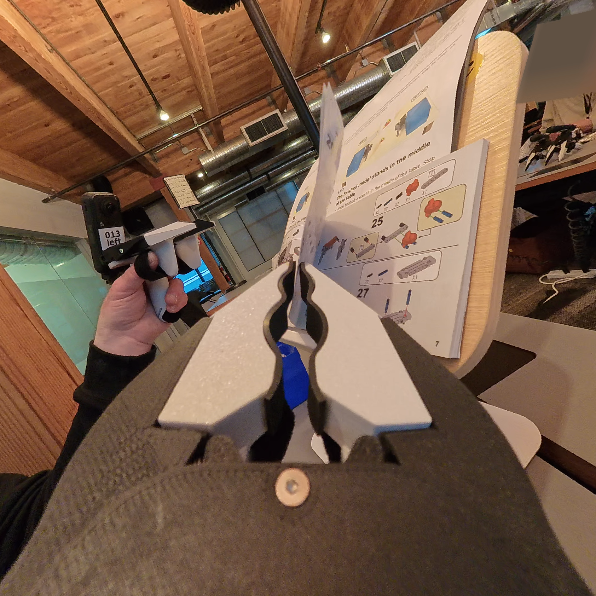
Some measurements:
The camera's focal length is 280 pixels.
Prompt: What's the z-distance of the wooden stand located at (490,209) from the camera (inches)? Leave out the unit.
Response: 5.9

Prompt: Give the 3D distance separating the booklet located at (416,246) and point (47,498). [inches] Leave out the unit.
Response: 18.8

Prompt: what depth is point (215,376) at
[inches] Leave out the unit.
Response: 2.9

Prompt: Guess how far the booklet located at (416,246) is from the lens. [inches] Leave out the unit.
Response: 7.2

